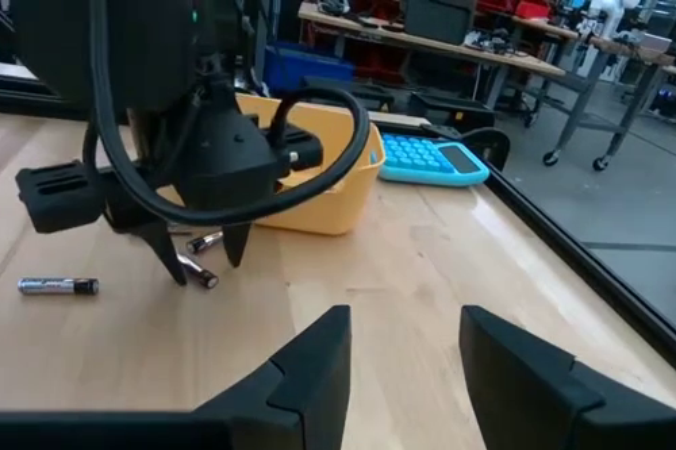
Horizontal alignment with the battery at pixel (31, 284) requires moving which way, left or right? Answer: It's left for the battery at pixel (31, 284).
How far to go forward till I'm level with the battery at pixel (31, 284) in inches? Answer: 6.2in ahead.
